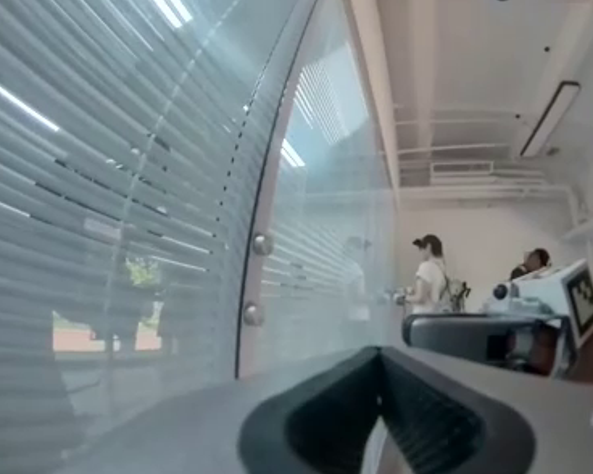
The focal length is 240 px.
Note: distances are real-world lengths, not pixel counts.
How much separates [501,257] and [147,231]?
3.950 meters

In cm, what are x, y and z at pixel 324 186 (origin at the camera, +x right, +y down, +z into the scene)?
(7.8, -14.7, 69.0)

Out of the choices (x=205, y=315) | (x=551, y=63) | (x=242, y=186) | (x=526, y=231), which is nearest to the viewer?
(x=205, y=315)

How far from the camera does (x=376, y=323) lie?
139.9 centimetres

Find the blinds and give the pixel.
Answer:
[34,142]

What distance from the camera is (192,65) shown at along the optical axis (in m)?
0.280

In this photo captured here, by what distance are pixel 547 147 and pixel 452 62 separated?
185.7cm

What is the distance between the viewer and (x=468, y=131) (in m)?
2.623

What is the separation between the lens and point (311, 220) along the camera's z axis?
0.599m

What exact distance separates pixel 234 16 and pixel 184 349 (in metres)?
0.489

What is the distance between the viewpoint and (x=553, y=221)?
7.797 feet

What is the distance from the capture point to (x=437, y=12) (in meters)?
1.431

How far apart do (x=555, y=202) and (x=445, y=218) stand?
1.901 m

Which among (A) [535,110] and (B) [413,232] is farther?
(B) [413,232]

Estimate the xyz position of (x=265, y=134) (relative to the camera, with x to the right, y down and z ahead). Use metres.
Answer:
(-0.061, -0.180, 0.422)

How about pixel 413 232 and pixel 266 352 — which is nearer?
pixel 266 352

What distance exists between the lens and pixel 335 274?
0.756 meters

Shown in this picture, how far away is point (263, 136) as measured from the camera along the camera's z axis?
0.420 m
